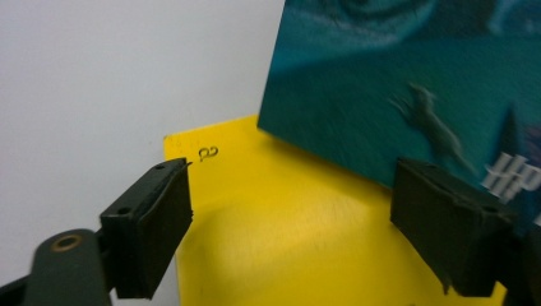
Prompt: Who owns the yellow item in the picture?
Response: I can't tell from the photo who owns the yellow item.

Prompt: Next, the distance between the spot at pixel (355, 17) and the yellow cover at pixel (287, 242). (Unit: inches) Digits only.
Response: 4.1

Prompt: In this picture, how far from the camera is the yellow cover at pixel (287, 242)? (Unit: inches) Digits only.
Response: 4.8

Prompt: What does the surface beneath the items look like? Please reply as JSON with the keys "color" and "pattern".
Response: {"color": "white or light grey", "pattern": "plain"}

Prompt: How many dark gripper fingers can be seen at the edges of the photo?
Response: Two dark gripper fingers can be seen.

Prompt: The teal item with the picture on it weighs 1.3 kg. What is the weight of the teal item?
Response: 1.3 kg

